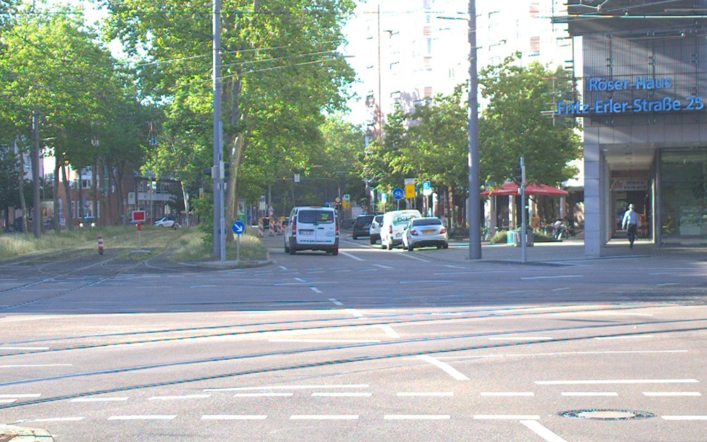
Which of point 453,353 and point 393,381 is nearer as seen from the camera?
point 393,381

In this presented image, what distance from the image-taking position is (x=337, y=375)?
18.3 m

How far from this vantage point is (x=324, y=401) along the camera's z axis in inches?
615

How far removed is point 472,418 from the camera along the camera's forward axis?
1423 centimetres

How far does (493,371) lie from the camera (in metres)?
18.3

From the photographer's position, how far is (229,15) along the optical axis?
258ft

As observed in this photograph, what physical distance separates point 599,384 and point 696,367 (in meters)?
1.85

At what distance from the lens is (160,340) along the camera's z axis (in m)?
24.0

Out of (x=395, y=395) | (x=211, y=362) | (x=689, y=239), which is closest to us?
(x=395, y=395)

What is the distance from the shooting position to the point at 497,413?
14.6 m

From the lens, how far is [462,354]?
67.7ft

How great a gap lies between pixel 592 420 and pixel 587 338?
913 cm

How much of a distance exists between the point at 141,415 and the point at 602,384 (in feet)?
14.9

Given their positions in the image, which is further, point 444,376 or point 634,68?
point 634,68

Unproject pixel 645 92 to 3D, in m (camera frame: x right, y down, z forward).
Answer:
(10.02, -4.38, 63.54)

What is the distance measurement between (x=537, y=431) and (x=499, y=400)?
227 centimetres

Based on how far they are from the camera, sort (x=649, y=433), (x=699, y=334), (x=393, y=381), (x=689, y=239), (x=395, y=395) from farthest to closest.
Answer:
(x=689, y=239), (x=699, y=334), (x=393, y=381), (x=395, y=395), (x=649, y=433)

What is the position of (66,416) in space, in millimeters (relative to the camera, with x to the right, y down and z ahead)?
(-2279, 1544, 14790)

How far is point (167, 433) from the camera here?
43.8 feet

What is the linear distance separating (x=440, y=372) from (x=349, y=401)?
9.44 feet

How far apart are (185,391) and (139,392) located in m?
0.45

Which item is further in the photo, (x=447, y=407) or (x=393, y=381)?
(x=393, y=381)

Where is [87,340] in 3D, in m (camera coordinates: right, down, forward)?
(-3.40, 1.52, 23.81)
